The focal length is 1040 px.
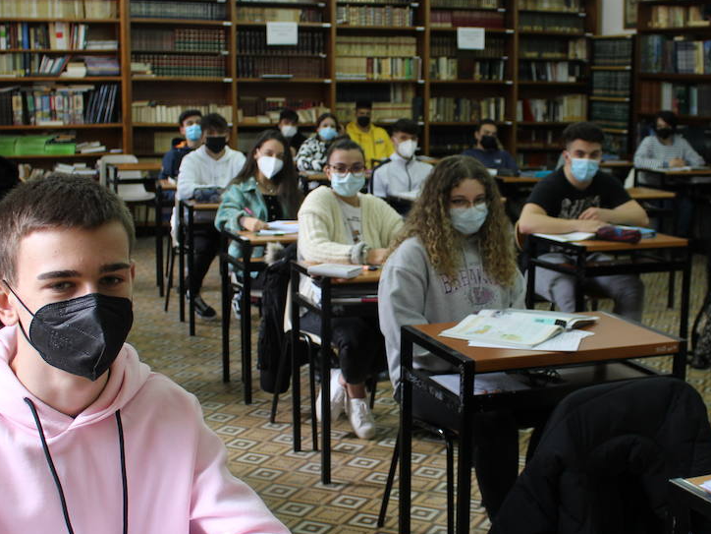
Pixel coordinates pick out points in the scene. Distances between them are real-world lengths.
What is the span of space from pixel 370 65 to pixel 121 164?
318cm

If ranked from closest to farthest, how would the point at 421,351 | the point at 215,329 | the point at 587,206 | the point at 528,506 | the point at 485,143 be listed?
the point at 528,506
the point at 421,351
the point at 587,206
the point at 215,329
the point at 485,143

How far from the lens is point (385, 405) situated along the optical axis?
4.84 meters

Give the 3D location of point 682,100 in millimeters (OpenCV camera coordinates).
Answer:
(3237, -1648, 10099)

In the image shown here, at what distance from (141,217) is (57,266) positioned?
951 cm

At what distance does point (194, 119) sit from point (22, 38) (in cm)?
229

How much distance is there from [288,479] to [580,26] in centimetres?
883

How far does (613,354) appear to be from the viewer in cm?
269

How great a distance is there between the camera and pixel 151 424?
1435 millimetres

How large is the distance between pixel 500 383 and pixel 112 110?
26.1ft

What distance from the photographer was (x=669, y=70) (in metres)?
10.2

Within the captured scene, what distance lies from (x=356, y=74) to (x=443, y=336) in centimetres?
825

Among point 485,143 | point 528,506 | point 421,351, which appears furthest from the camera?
point 485,143

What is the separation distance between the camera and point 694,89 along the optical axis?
9.92 meters

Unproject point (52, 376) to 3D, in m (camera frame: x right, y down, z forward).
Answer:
(-0.40, 0.15, 1.42)

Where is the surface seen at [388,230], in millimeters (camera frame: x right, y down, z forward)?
(156, -169, 4845)

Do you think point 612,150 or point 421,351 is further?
point 612,150

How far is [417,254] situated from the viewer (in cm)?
336

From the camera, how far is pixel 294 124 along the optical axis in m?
9.58

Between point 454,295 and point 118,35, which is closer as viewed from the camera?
point 454,295

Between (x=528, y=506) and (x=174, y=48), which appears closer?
(x=528, y=506)

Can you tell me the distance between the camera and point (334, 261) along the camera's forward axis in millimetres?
4302

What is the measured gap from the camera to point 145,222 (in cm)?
1062
